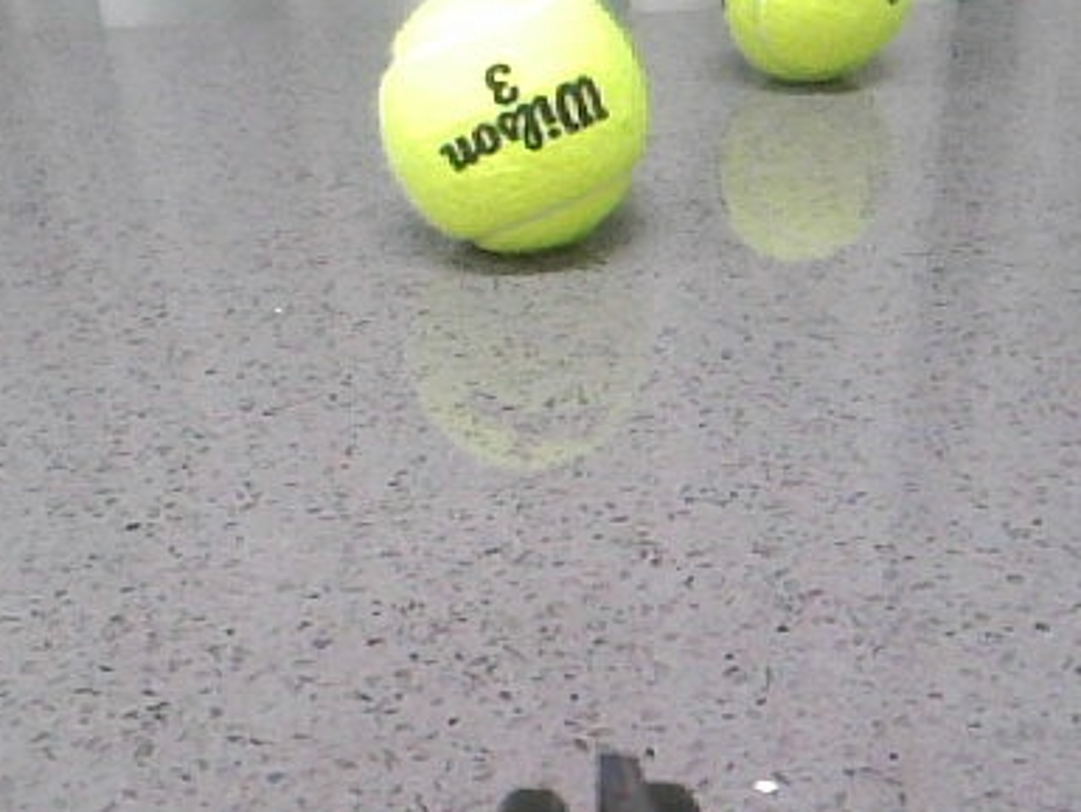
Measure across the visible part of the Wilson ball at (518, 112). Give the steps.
Physical size ≈ 6.6 cm
Edge pixels: (380, 112), (647, 112)
Size in pixels = 647 − 380 = 267 px
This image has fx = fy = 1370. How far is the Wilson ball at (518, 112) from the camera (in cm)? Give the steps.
Distance = focal length × physical size / size in pixels = 1370 × 6.6 / 267 = 33.9 cm
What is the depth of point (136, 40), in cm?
59.4
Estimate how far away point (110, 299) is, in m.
0.351
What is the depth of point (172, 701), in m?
0.215
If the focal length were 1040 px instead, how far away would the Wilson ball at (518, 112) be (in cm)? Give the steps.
Distance = focal length × physical size / size in pixels = 1040 × 6.6 / 267 = 25.7 cm
